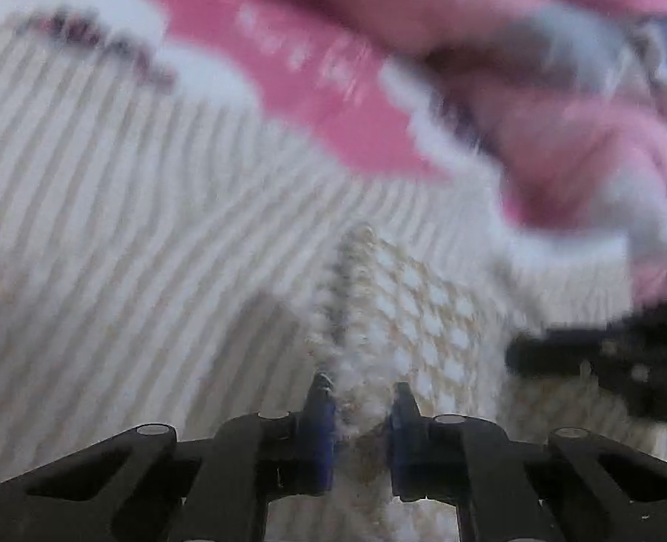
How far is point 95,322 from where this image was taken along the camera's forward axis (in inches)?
7.42

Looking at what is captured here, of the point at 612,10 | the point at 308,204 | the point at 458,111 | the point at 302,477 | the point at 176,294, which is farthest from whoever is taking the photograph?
the point at 458,111

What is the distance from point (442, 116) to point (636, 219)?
20.9 centimetres

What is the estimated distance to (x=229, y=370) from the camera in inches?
8.22

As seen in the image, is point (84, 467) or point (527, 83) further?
point (527, 83)

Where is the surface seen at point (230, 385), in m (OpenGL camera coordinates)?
(-0.040, -0.043, -0.205)

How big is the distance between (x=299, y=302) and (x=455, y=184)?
177mm

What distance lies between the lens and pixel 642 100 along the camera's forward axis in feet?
1.566

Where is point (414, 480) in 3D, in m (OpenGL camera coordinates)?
(0.015, -0.039, -0.096)

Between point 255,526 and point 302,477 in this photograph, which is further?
point 302,477

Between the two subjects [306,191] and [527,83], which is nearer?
[306,191]

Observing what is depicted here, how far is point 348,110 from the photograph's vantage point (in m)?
0.410

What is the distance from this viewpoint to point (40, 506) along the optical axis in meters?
0.065

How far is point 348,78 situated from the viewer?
44.5cm

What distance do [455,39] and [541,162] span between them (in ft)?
0.490

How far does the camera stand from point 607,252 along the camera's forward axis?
14.34 inches

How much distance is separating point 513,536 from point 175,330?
0.167 metres

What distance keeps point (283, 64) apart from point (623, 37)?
335 mm

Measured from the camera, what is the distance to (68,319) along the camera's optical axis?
0.184 meters

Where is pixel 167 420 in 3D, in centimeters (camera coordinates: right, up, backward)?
(-5.9, -5.2, -18.3)

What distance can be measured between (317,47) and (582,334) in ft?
1.222

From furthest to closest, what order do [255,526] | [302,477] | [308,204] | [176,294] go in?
[308,204] > [176,294] > [302,477] > [255,526]

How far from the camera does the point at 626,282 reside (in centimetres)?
36.4
